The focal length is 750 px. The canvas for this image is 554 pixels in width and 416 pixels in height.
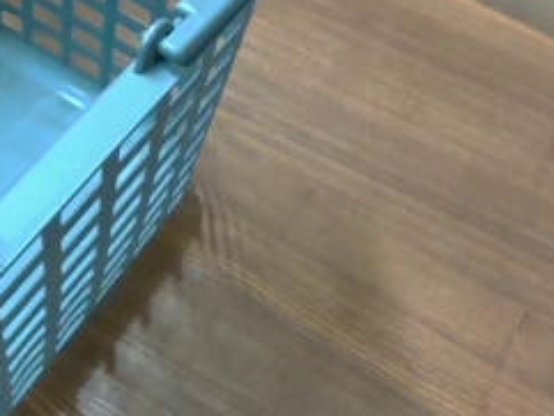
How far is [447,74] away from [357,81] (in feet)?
0.27

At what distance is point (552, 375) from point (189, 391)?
0.783 ft

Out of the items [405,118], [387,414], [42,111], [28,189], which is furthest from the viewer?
[405,118]

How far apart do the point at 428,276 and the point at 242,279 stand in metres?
0.13

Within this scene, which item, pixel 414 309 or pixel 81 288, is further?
pixel 414 309

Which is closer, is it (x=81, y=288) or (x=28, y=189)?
(x=28, y=189)

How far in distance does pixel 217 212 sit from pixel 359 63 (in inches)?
7.85

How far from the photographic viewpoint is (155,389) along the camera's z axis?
1.516 ft

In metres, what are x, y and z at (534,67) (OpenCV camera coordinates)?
(0.225, -0.125, 0.671)

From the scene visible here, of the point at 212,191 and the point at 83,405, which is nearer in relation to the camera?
the point at 83,405

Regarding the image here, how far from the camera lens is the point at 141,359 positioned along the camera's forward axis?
0.47m

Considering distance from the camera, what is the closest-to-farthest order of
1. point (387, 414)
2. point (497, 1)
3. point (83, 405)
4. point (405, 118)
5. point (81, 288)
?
1. point (81, 288)
2. point (83, 405)
3. point (387, 414)
4. point (405, 118)
5. point (497, 1)

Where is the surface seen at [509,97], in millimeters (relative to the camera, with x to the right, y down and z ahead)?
(195, -95, 647)

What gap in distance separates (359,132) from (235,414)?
0.808 ft

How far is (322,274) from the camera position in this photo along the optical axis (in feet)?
1.72

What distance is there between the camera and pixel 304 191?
558mm

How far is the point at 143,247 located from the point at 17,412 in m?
0.12

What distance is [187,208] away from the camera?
0.53 meters

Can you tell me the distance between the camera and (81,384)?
1.490ft

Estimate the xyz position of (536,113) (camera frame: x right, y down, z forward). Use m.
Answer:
(0.215, -0.080, 0.643)

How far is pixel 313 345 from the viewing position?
1.630 ft

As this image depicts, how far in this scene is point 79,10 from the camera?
1.604ft

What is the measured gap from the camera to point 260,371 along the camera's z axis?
1.580ft
